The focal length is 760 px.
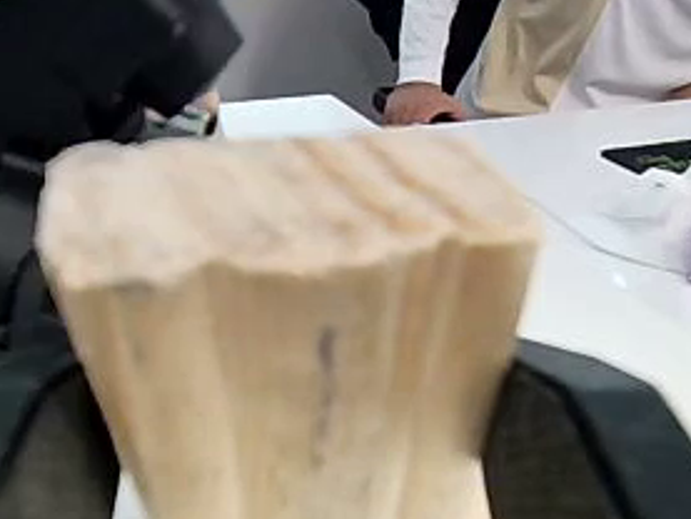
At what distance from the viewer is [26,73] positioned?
14.9 centimetres

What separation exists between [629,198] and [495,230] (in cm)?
66.9

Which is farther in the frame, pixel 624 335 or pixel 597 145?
pixel 597 145

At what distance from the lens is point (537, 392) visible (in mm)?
80

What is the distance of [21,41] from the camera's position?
0.482ft

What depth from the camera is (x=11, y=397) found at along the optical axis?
0.229 ft

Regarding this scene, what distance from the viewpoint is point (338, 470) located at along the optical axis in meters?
0.090

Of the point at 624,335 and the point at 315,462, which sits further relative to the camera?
the point at 624,335

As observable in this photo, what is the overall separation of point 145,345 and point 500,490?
45 mm

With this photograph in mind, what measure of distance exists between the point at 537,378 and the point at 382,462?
22mm

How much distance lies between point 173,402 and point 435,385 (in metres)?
0.029

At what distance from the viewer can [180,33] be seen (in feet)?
0.481

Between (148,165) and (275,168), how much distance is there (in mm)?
15

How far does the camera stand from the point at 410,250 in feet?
0.246

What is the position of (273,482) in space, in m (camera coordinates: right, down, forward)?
(-0.009, 0.027, 0.089)

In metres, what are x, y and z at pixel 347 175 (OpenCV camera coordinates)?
(0.000, -0.009, 0.086)

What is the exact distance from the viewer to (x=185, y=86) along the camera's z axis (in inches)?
6.28

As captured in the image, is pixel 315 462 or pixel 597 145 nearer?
pixel 315 462

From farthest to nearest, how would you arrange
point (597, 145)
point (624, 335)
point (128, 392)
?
point (597, 145) → point (624, 335) → point (128, 392)

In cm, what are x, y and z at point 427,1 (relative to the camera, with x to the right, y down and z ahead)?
(11.2, -35.8, 111.4)

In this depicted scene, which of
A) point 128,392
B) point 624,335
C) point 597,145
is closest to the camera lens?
point 128,392

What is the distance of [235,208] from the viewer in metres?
0.079

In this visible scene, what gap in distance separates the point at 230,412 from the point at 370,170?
0.102 ft
